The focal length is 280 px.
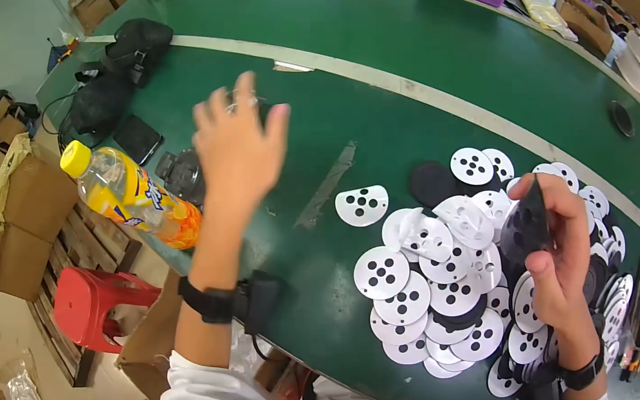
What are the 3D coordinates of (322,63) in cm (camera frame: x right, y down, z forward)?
(0.7, -23.9, 44.7)

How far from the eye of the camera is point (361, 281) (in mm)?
301

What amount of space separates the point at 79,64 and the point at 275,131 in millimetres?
690

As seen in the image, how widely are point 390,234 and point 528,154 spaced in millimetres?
263

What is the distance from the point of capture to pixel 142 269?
1.131m

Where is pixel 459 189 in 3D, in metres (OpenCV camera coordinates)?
(0.178, -0.012, 0.323)

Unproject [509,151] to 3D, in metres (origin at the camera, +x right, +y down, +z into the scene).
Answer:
(0.283, -0.067, 0.338)

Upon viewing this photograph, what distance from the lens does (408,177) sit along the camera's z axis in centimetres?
34.3

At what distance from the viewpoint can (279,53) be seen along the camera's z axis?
474 millimetres

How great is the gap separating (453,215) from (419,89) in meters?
0.217

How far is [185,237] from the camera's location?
0.324m

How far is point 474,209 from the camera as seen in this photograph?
29.1 centimetres

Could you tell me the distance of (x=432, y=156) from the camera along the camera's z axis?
0.350m

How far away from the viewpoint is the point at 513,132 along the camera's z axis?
348 mm

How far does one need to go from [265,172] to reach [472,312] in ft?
0.842

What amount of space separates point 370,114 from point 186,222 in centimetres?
29.8

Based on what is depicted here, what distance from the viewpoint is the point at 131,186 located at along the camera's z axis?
21.7 cm
